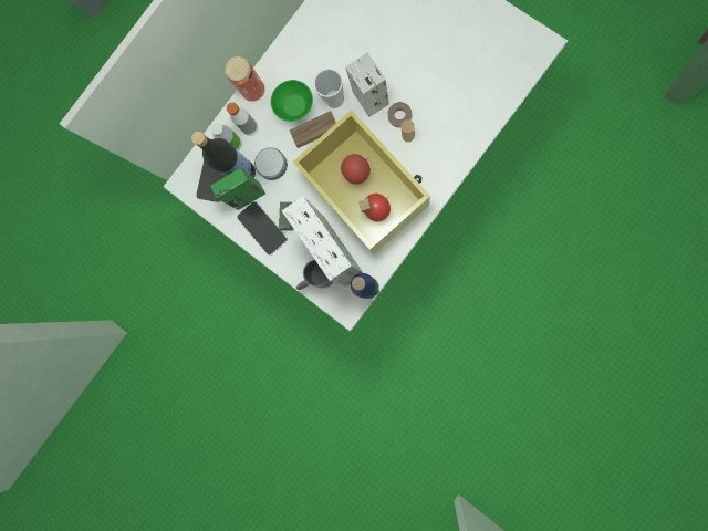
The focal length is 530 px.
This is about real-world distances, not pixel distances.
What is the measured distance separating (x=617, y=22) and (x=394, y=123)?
1.352 meters

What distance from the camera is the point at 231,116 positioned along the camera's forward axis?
137.1cm

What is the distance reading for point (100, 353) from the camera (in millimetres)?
2182

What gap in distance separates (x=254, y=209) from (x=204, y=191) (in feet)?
0.511

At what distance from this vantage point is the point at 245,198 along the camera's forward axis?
4.659 feet

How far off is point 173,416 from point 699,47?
2.629 meters

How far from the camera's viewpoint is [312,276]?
1433 millimetres

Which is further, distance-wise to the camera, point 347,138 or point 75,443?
point 75,443

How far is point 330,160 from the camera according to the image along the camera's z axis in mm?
1455

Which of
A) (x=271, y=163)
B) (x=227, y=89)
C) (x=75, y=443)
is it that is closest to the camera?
(x=271, y=163)

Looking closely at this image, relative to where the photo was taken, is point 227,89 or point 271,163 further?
point 227,89

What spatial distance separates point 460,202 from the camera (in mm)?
2152

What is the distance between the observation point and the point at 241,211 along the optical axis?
1467 mm

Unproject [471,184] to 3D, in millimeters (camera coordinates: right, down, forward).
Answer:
(484, -334, 2153)

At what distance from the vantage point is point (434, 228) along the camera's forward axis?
2.156 m

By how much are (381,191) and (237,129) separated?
44.7 cm

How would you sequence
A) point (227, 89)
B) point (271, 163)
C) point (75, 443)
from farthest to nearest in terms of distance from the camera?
point (75, 443) > point (227, 89) > point (271, 163)

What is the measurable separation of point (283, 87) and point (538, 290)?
1264mm

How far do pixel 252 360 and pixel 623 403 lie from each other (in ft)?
4.857

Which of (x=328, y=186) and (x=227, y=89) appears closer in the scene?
(x=328, y=186)

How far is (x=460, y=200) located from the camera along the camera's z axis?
7.063ft

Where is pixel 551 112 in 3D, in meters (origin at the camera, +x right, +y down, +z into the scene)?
(0.808, -0.628, 2.138)

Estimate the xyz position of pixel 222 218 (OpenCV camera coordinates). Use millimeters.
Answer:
(-365, -131, 1481)
